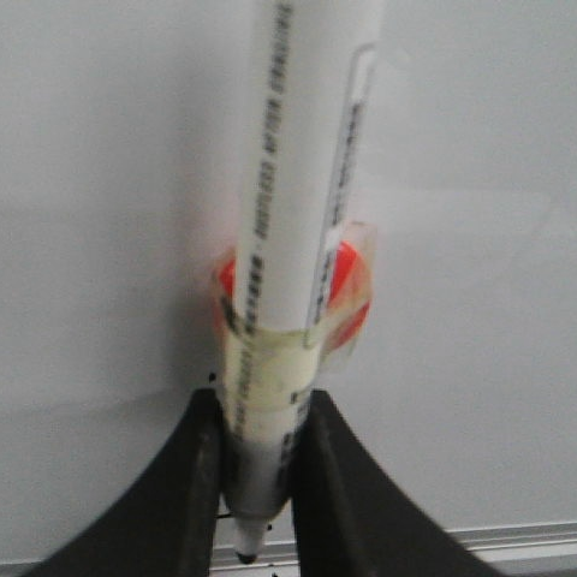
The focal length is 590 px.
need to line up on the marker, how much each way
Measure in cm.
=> right 0.6 cm; up 7.1 cm
